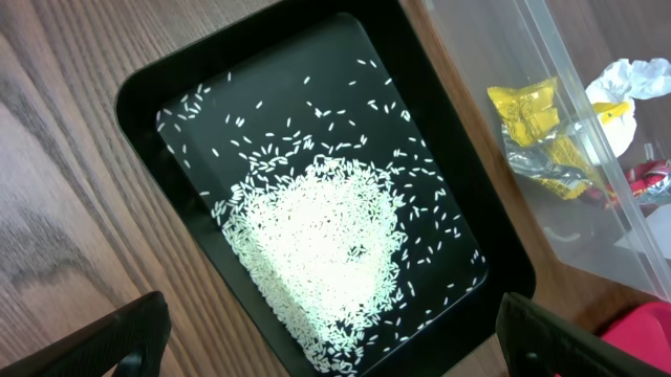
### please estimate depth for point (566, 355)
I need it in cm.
roughly 6.8 cm

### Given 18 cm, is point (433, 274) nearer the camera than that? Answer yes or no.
no

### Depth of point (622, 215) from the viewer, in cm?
roughly 21.2 cm

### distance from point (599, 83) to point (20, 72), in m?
roughly 0.433 m

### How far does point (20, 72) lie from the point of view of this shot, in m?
roughly 0.206 m

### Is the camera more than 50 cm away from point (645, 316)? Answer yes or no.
no

